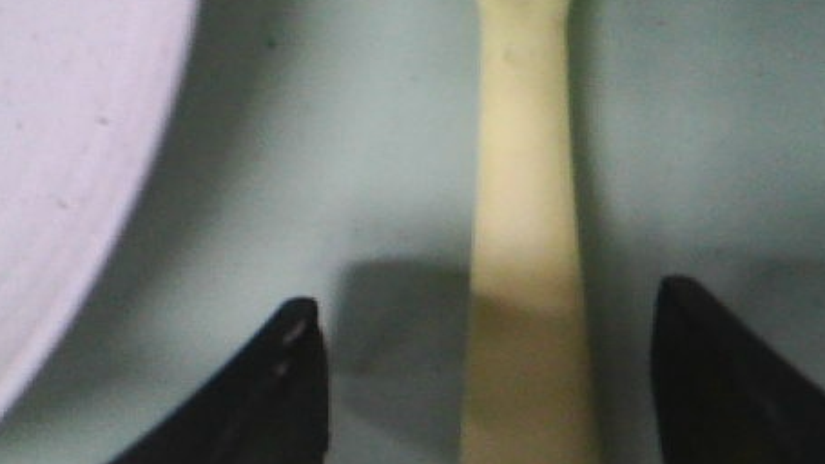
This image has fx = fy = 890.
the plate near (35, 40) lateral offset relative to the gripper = Left by 7 cm.
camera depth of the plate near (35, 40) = 14 cm.
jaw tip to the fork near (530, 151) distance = 3 cm.
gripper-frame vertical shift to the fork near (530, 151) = Up by 2 cm.
